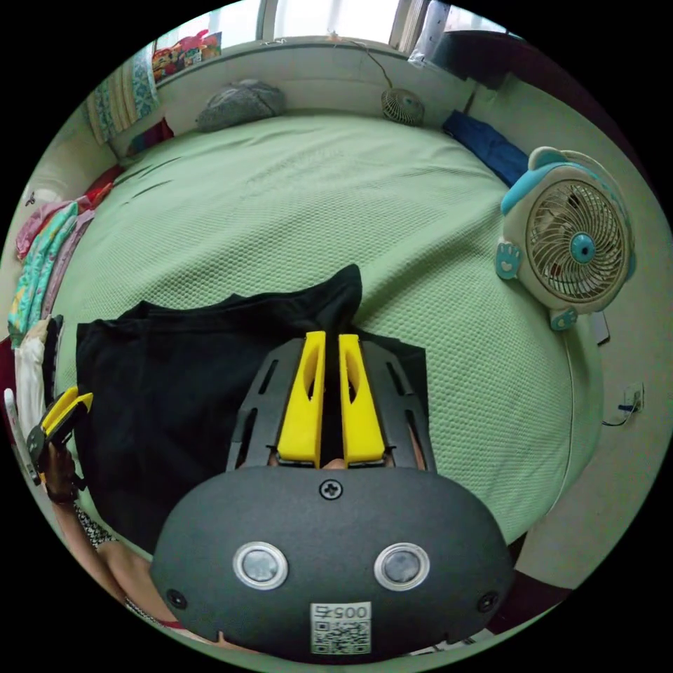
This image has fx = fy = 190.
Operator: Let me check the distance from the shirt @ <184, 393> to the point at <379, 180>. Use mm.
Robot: 446 mm
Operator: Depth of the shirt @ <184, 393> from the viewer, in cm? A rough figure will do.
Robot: 16 cm
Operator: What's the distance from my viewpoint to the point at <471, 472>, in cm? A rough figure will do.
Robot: 16 cm
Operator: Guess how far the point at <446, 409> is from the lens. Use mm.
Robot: 172 mm
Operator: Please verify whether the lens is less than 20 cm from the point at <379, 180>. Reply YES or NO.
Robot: NO
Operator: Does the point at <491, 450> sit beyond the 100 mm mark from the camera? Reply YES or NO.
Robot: YES
